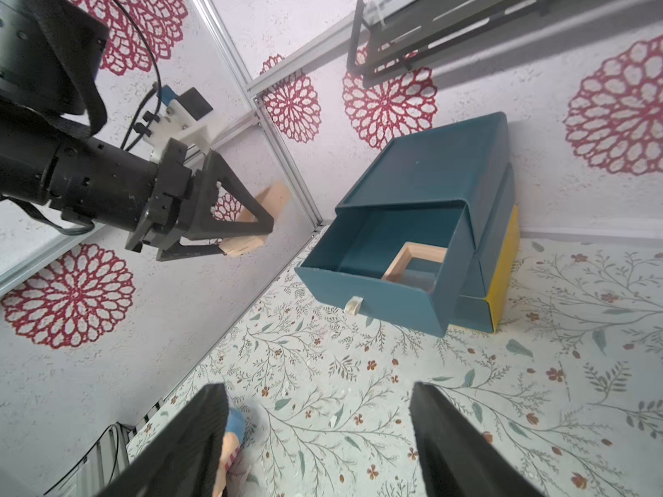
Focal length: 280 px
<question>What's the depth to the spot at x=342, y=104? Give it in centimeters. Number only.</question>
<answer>63.0</answer>
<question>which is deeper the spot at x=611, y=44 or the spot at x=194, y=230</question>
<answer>spot at x=611, y=44</answer>
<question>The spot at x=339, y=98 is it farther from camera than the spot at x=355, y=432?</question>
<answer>yep</answer>
